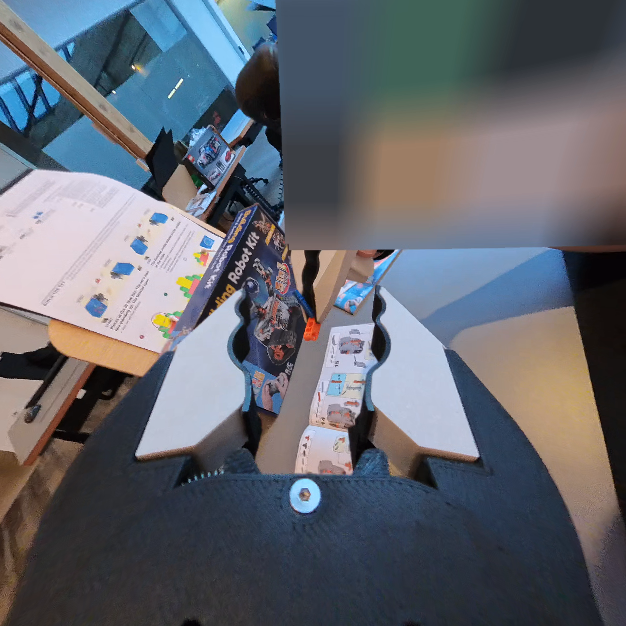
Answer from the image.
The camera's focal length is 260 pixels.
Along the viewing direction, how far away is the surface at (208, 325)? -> 103 millimeters
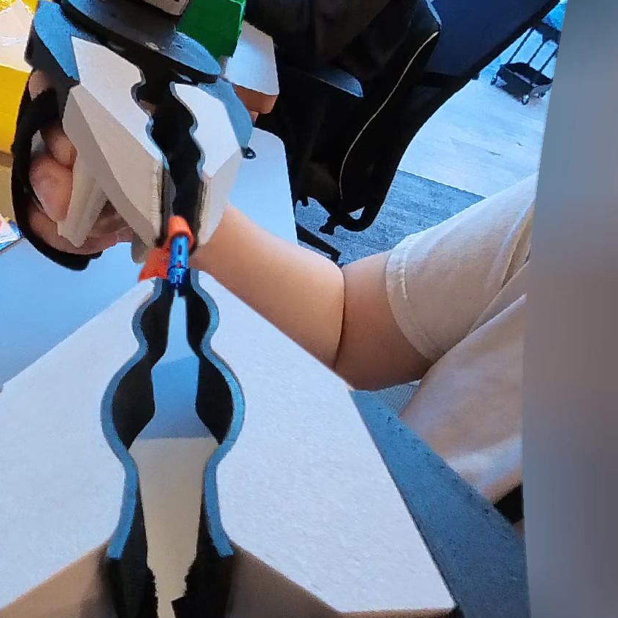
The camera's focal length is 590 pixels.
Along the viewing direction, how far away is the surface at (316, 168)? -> 1420 millimeters
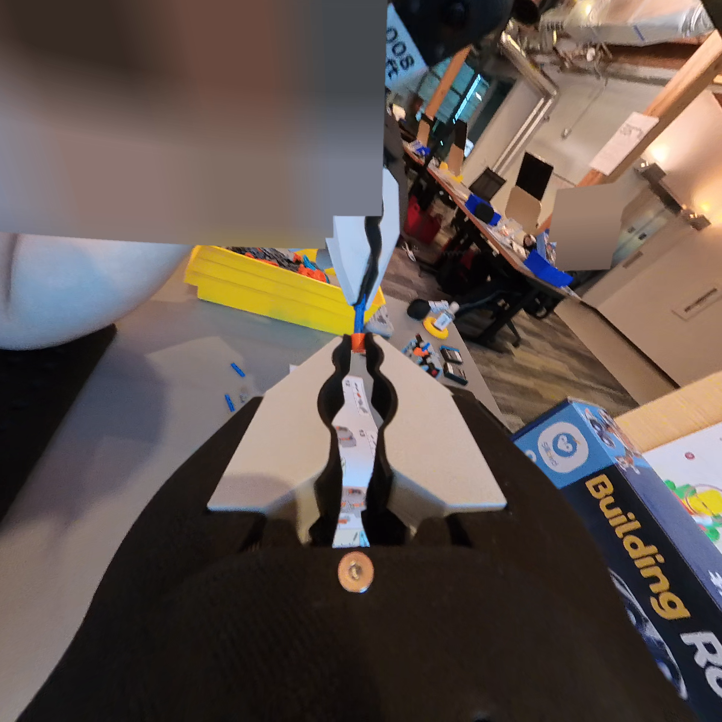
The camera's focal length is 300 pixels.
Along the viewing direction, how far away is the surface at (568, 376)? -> 3155 millimeters
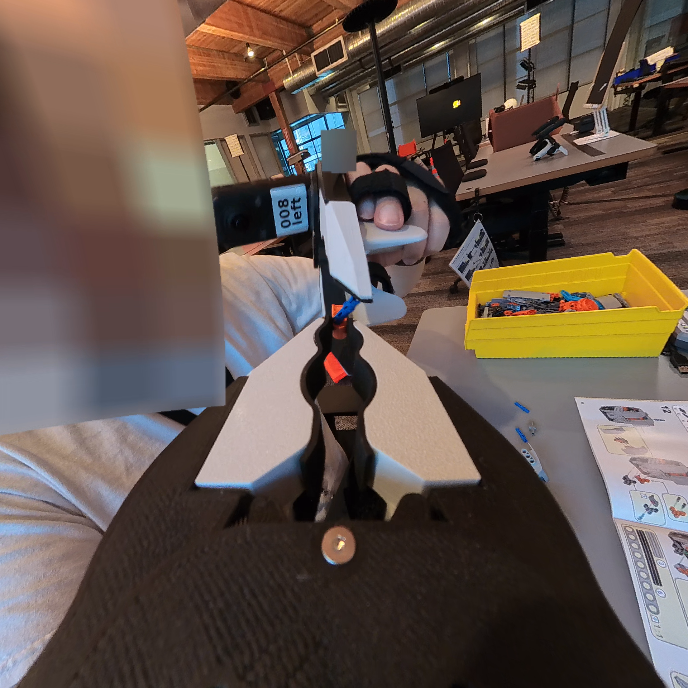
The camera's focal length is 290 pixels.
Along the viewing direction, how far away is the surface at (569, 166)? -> 1267 millimeters
